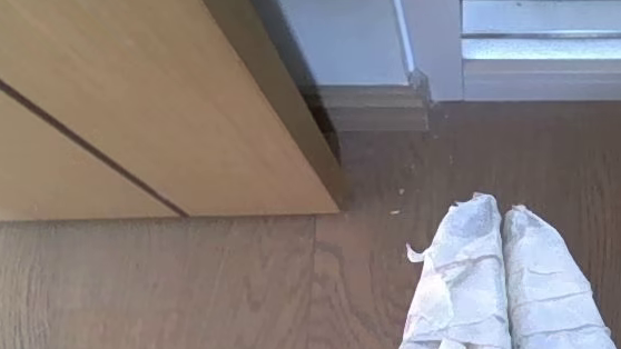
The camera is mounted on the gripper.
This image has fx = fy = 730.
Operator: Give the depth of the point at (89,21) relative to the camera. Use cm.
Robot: 40 cm
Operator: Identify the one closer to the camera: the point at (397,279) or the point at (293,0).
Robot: The point at (293,0)
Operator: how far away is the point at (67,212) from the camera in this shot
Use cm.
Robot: 77 cm
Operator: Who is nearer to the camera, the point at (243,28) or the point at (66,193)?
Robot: The point at (243,28)
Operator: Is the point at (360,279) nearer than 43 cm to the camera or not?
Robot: No
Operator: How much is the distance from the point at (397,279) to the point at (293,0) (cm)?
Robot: 29 cm
